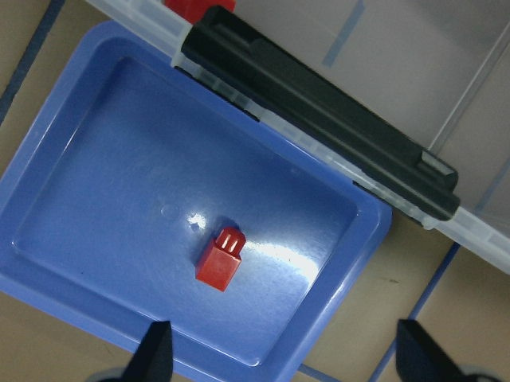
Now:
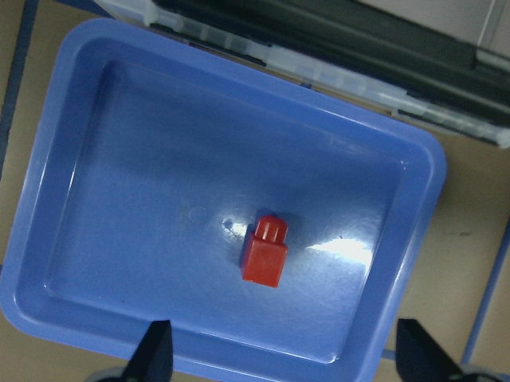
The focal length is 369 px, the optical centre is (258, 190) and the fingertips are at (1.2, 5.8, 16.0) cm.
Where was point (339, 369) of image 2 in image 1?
[259, 373]
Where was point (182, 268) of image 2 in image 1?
[143, 255]
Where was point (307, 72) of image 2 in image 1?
[290, 134]
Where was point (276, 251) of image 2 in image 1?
[231, 261]
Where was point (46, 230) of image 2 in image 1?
[28, 192]
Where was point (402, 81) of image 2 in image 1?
[359, 162]
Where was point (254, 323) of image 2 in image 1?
[195, 318]
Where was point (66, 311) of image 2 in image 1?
[28, 271]
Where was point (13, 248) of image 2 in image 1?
out of view
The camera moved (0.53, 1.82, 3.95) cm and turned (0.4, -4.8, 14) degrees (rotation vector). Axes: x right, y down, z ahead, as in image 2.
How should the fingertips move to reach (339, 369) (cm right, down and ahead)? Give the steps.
Same point in image 1: (259, 373)
Lens distortion: small
Corrected for the turn = (259, 373) rotated by (-0.4, 4.8, -14) degrees = (335, 368)
Disparity in x = 335 − 339 = -4 px, too small to triangulate
Estimated depth ≈ 35.1 cm
Right of the camera = (x − centre x) × depth ÷ focal length = (339 − 258) × 35.1 ÷ 369 = 7.7 cm
Down from the camera = (y − centre y) × depth ÷ focal length = (369 − 190) × 35.1 ÷ 369 = 17.0 cm
Offset = (right, down, depth) − fingertips = (7.7, 17.0, 35.1) − (1.2, 5.8, 16.0) = (6.5, 11.2, 19.1) cm
Would closing now pinch that exact spot? no
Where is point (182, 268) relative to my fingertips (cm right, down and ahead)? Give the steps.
Same point in image 1: (143, 255)
Lens distortion: small
Corrected for the turn = (143, 255) rotated by (-0.4, 4.8, -14) degrees = (195, 278)
Disparity in x = 195 − 182 = 13 px
Pixels from centre = 195 − 258 = -63 px
Depth = (focal length × move right − pixels from centre × move ahead) ÷ disparity = (369 × 0.53 − (-63) × 3.95) ÷ 13 = (195.57 − (-248.85)) ÷ 13 = 444.42 ÷ 13 = 34.2 cm
Right of the camera = (x − centre x) × depth ÷ focal length = (182 − 258) × 34.2 ÷ 369 = -7.0 cm
Down from the camera = (y − centre y) × depth ÷ focal length = (268 − 190) × 34.2 ÷ 369 = 7.2 cm
Offset = (right, down, depth) − fingertips = (-7.0, 7.2, 34.2) − (1.2, 5.8, 16.0) = (-8.2, 1.4, 18.2) cm
Would closing now pinch that exact spot? no
